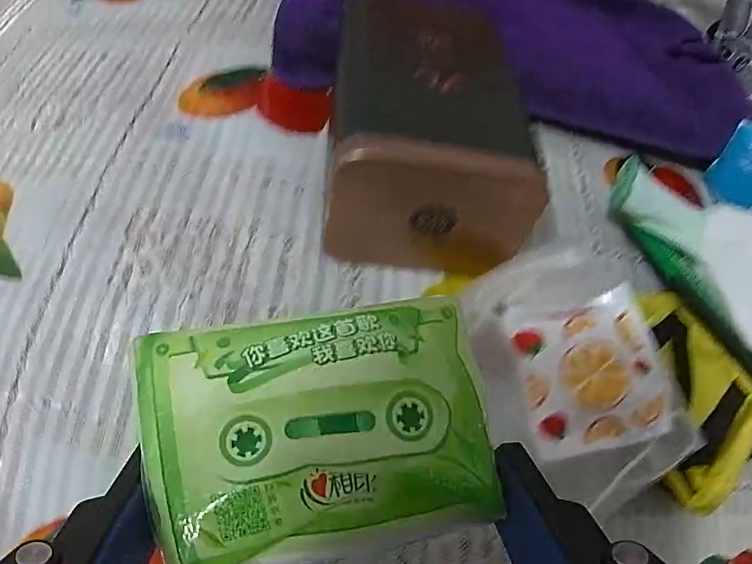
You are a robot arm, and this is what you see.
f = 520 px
the green tissue pack seen at (294, 442) grip opening: 4.6cm.
camera-nearest of the green tissue pack seen at (294, 442) and the purple towel seen at (605, 63): The green tissue pack.
3D distance between the purple towel seen at (605, 63) and the green tissue pack seen at (294, 442): 38.9cm.
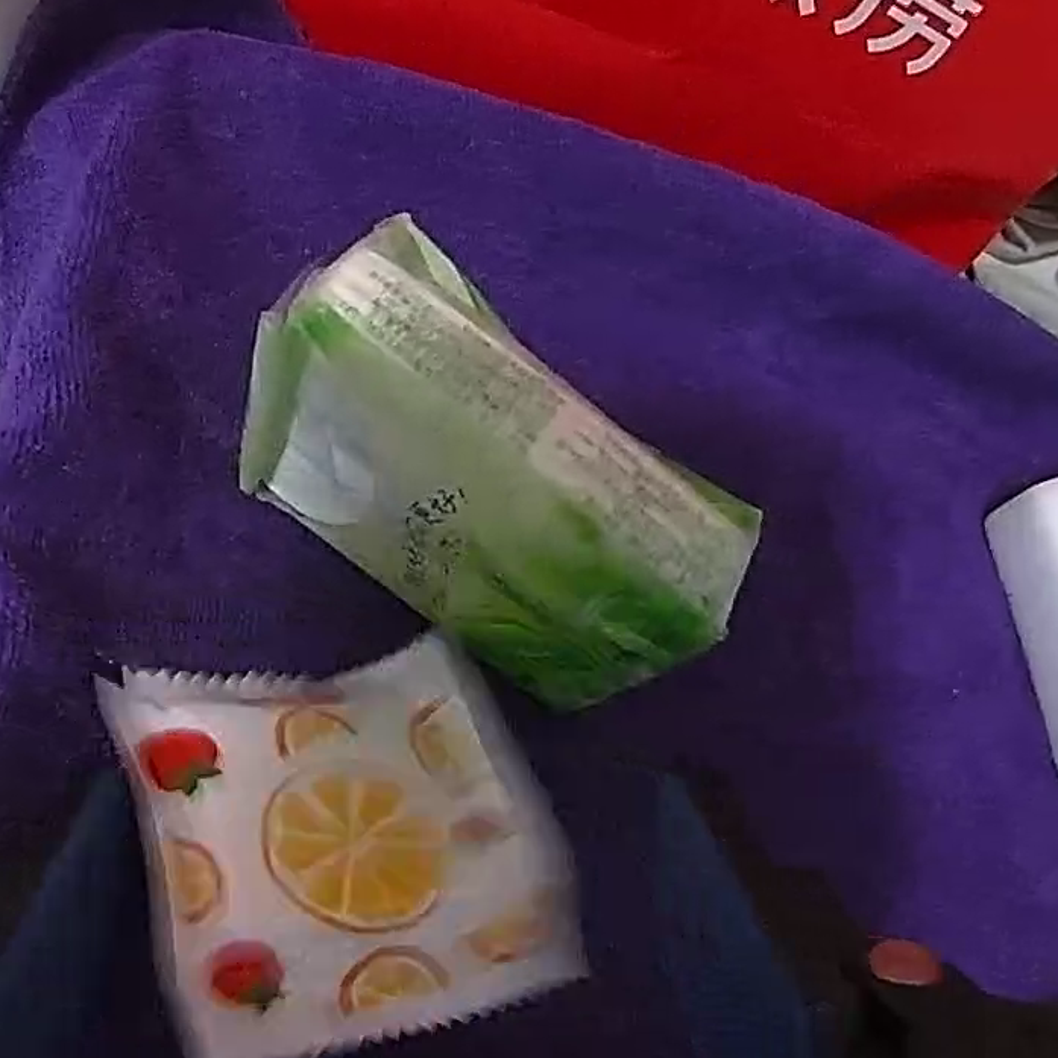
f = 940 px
camera-nearest of the green tissue pack seen at (403, 422) and the purple towel seen at (175, 155): The green tissue pack.
3D distance between the purple towel seen at (175, 155) and the green tissue pack seen at (403, 422): 7.4cm.
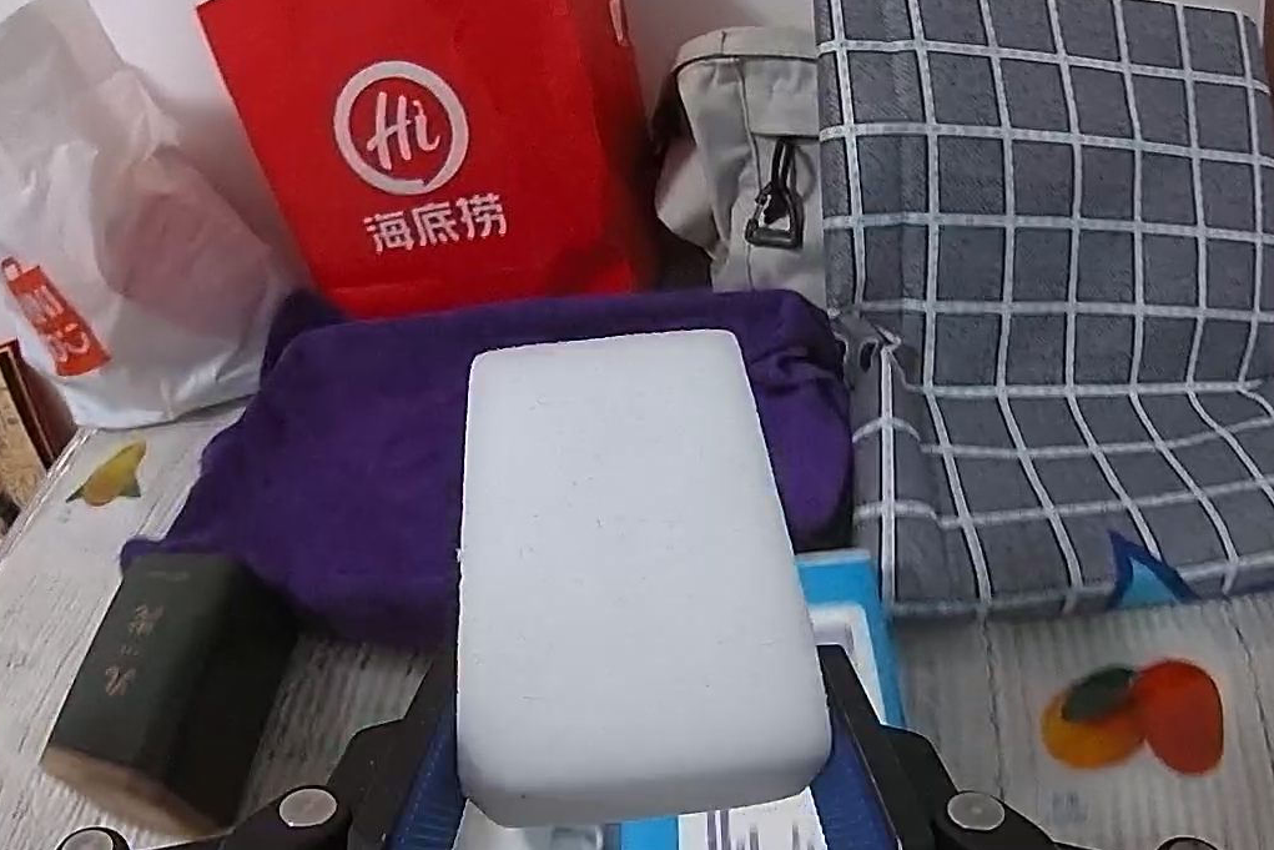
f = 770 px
camera-nearest of the purple towel seen at (330, 487) and the grey checked cushion seen at (1051, 182): The grey checked cushion.
3D distance between the grey checked cushion seen at (1051, 182) and the grey backpack seen at (739, 104): 17.2cm.
